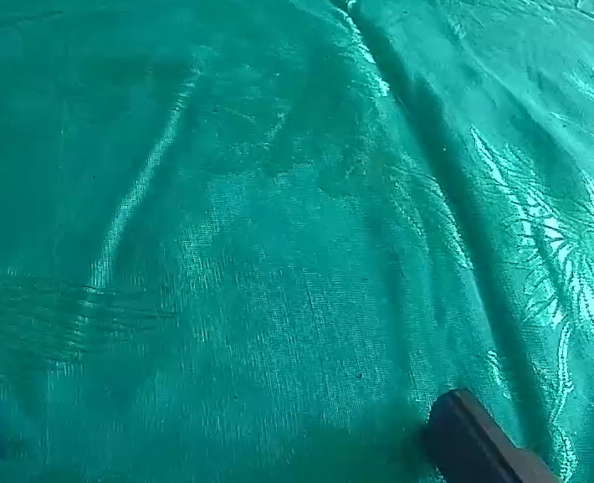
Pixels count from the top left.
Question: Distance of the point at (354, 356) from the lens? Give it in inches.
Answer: 4.9 inches.

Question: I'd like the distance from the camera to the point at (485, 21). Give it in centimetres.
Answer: About 24.3 centimetres from the camera.

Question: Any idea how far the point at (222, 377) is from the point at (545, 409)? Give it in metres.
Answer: ~0.086 metres

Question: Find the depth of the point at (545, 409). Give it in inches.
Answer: Roughly 4.8 inches from the viewpoint.

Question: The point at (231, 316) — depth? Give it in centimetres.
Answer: 12.7 centimetres from the camera.

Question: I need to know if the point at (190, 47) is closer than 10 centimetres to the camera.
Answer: No.

